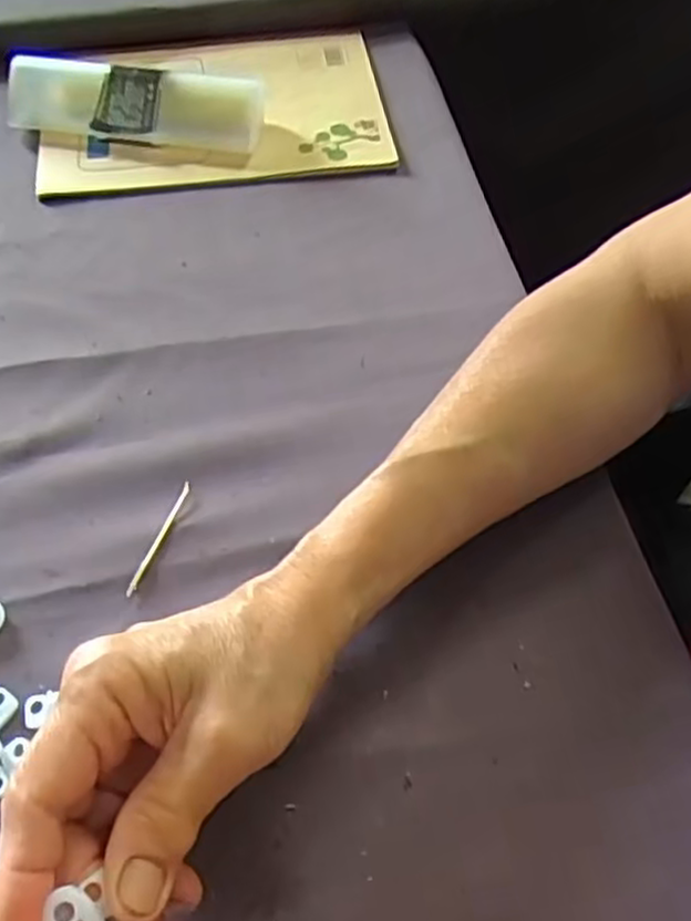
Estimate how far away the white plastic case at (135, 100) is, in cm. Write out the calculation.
Edge pixels: (7, 92), (263, 120)
True size ≈ 15.3 cm
Size in pixels = √((263 - 7)² + (120 - 92)²) = 258 px
Focal length ≈ 800 px
Distance = focal length · true size / size in pixels = 800 · 15.3 / 258 = 47.4 cm
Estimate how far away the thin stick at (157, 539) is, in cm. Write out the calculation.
Edge pixels: (190, 485), (127, 598)
True size ≈ 5.5 cm
Size in pixels = √((190 - 127)² + (598 - 485)²) = 129 px
Distance = focal length · true size / size in pixels = 800 · 5.5 / 129 = 34.1 cm
